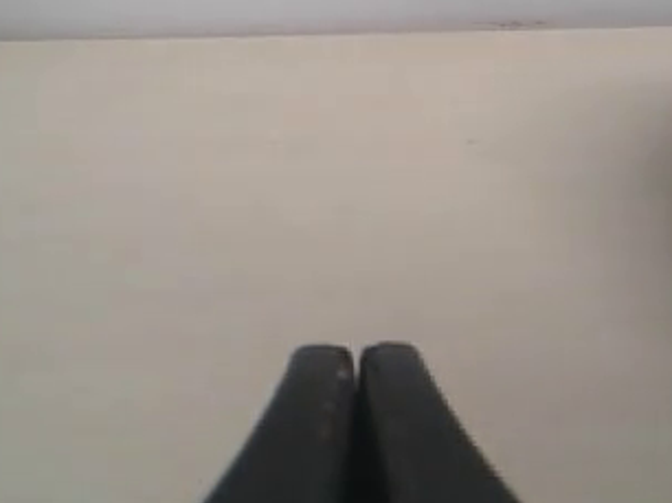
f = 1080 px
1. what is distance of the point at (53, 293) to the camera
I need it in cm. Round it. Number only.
47
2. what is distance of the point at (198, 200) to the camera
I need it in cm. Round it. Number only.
53
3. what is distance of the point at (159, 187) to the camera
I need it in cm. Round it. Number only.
54
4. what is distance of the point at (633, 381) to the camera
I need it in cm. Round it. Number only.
42
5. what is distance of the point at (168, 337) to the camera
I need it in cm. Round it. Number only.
45
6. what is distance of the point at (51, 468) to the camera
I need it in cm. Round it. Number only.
39
